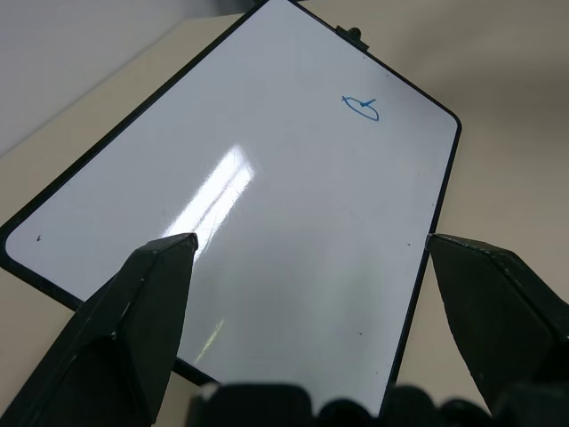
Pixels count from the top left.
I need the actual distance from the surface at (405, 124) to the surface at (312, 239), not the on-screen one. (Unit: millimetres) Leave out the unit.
137
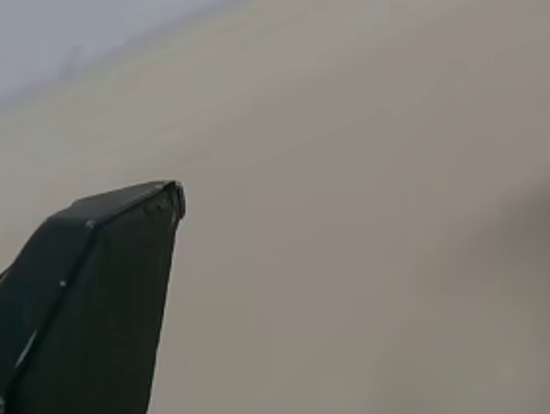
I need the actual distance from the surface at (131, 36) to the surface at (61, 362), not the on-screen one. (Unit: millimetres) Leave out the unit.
373
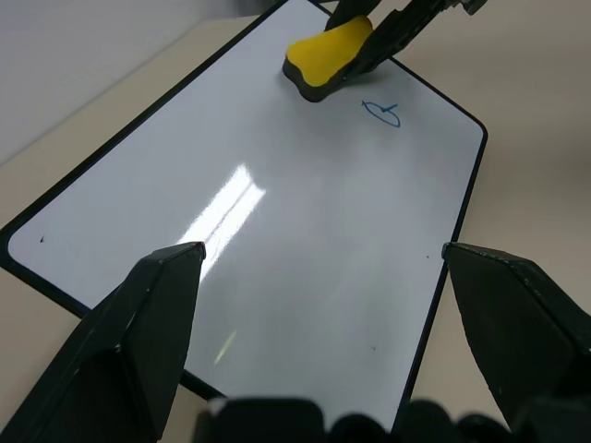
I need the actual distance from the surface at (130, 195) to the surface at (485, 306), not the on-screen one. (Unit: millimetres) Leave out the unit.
142
